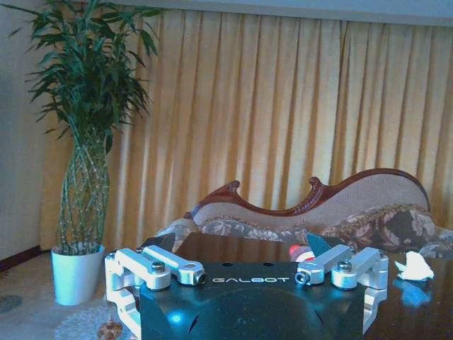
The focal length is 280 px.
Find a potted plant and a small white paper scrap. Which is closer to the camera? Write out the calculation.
Potted plant: pixel (85, 71), depth: about 173.0 cm
Small white paper scrap: pixel (417, 270), depth: about 59.5 cm
Comparison: 59.5 < 173.0
Closer to the camera: small white paper scrap
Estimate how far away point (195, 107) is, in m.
2.521
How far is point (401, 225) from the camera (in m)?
1.660
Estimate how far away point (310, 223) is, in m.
1.903
